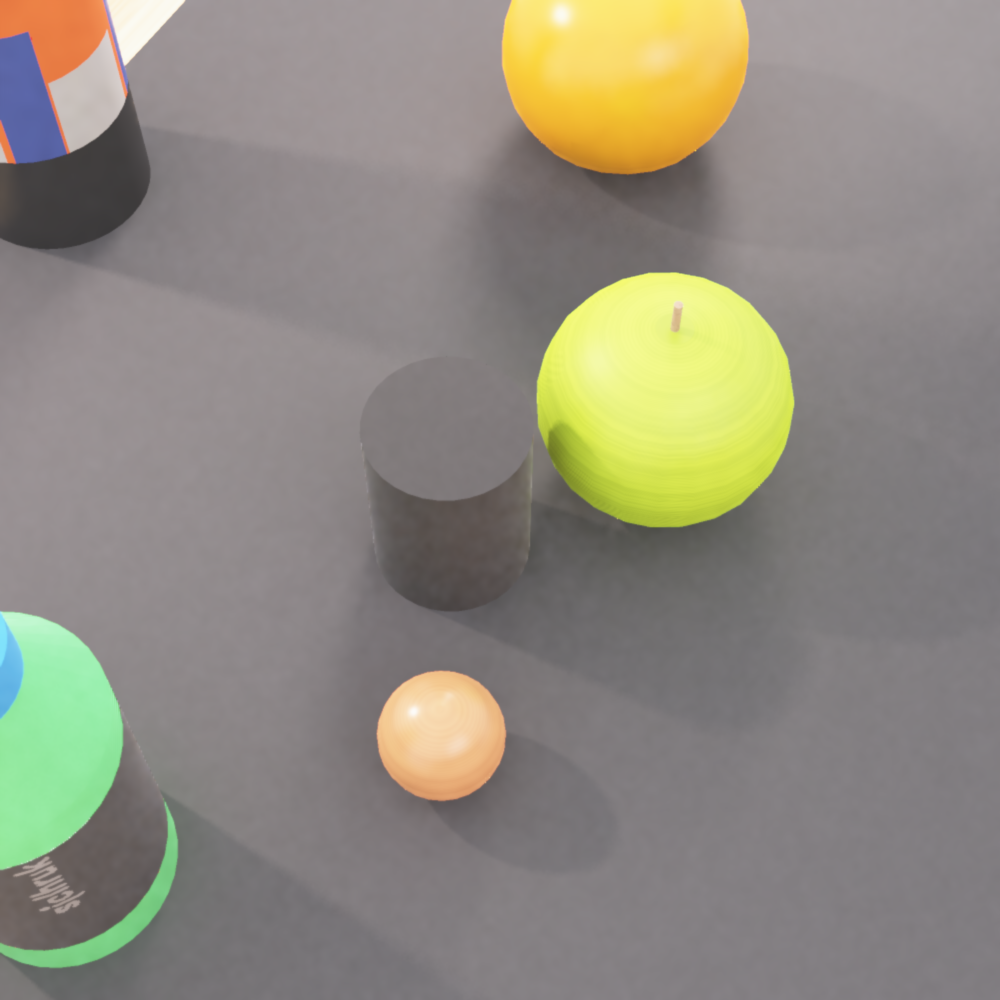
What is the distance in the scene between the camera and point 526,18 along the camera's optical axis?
1.649 feet

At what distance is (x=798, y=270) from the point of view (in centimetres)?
52.4

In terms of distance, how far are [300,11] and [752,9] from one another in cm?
16.4

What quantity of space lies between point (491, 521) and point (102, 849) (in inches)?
5.03

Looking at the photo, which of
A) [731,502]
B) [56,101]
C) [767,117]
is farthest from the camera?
[767,117]

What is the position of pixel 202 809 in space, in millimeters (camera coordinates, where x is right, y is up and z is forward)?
(-78, -82, 428)

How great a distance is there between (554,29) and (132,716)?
0.239 m

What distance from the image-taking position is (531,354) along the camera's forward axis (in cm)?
50.6

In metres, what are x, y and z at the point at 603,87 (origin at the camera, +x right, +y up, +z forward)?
(0.031, 0.125, 0.492)

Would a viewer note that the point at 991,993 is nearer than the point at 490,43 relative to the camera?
Yes

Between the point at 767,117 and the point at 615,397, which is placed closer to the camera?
the point at 615,397

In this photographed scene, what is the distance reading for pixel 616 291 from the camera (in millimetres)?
443

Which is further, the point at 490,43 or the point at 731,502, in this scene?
the point at 490,43

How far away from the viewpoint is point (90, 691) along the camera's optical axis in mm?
347

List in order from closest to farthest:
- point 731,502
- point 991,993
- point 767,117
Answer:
point 991,993, point 731,502, point 767,117

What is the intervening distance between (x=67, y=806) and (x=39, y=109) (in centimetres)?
23.1

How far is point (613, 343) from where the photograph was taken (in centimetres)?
42.9

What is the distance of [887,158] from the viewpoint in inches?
21.64

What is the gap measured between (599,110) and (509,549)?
0.146m

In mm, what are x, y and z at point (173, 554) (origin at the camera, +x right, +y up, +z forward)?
(-94, -16, 468)

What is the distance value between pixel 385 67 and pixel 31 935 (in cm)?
32.5

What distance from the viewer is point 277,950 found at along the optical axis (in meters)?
0.408

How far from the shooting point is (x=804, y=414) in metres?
0.494
